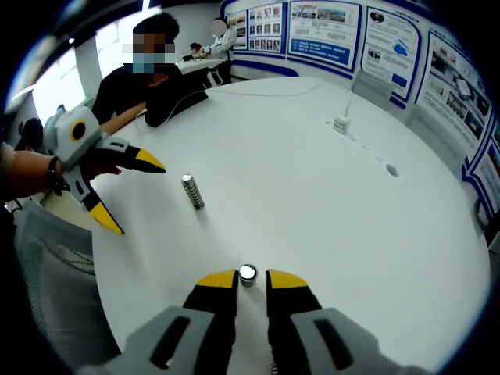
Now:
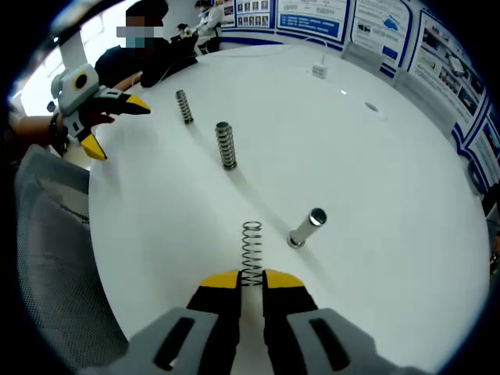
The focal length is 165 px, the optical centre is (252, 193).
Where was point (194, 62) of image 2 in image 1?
[205, 97]
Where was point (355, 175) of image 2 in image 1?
[369, 279]
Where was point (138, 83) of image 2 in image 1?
[143, 118]
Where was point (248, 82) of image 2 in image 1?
[264, 143]
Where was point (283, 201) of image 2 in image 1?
hidden
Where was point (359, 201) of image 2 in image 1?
[367, 306]
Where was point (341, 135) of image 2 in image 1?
[363, 228]
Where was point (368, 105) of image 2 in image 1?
[389, 168]
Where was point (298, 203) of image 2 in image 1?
hidden
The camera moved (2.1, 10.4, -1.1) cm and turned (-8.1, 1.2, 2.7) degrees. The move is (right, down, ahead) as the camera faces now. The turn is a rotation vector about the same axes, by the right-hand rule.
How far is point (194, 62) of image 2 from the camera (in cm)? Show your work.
Same point in image 1: (205, 97)
Lens distortion: too large to triangulate
Depth by eye ≈ 44.1 cm
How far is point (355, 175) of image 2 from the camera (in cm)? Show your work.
Same point in image 1: (369, 279)
Lens distortion: too large to triangulate
Depth by eye ≈ 17.8 cm
